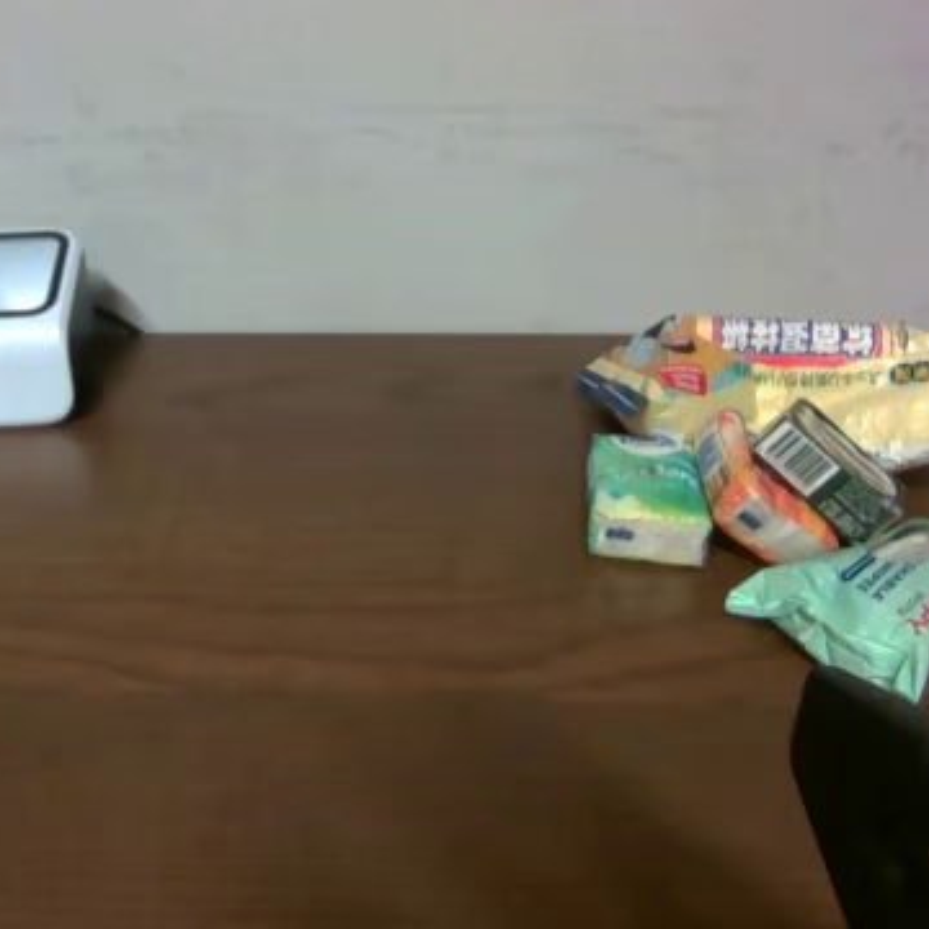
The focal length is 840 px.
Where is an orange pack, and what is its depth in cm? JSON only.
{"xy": [767, 517], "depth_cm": 36.6}
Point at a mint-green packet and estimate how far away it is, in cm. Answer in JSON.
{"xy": [909, 594], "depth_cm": 31.3}
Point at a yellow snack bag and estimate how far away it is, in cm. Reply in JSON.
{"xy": [909, 388], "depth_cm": 40.6}
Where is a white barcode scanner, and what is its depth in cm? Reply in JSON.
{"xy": [3, 326], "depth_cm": 47.3}
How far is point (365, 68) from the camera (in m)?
0.52
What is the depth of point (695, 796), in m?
0.28
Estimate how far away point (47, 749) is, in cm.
30.4
